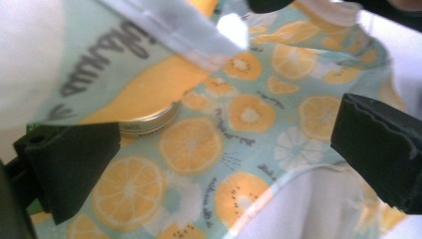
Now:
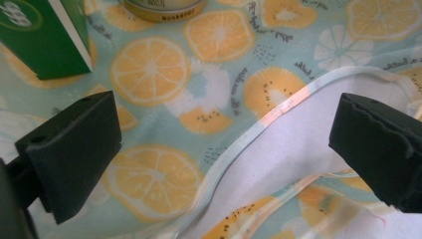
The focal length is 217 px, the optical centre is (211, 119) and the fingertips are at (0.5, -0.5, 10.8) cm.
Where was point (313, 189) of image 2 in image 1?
out of view
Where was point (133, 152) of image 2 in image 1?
out of view
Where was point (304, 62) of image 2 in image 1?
[266, 163]
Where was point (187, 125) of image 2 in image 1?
out of view
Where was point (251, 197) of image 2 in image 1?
out of view
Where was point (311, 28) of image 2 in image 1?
[269, 132]
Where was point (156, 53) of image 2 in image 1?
[134, 172]
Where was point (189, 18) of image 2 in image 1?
[163, 130]
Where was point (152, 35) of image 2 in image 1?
[130, 153]
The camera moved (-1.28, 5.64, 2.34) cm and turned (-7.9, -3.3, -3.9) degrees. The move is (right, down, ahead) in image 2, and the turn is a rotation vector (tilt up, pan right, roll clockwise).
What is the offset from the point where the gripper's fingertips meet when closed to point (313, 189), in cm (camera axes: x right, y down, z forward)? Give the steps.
Same point in image 1: out of view, so can't triangulate
Depth by eye ~ 11.3 cm
Right of the camera = (x - centre x) * depth / focal length = (313 - 211) * 11.3 / 217 = 5.3 cm
Down from the camera = (y - centre y) * depth / focal length = (189 - 119) * 11.3 / 217 = 3.6 cm
Offset = (right, down, depth) - fingertips = (5.3, 3.6, 11.3) - (0.5, -0.5, 10.8) = (4.8, 4.1, 0.5) cm
Is that point where the fingertips would close? no
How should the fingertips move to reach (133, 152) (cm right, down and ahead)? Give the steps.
Same point in image 1: out of view, so can't triangulate
Depth by eye ~ 11.7 cm
Right of the camera = (x - centre x) * depth / focal length = (133 - 211) * 11.7 / 217 = -4.2 cm
Down from the camera = (y - centre y) * depth / focal length = (152 - 119) * 11.7 / 217 = 1.8 cm
Offset = (right, down, depth) - fingertips = (-4.2, 1.8, 11.7) - (0.5, -0.5, 10.8) = (-4.7, 2.3, 0.9) cm
Is that point where the fingertips would close? no
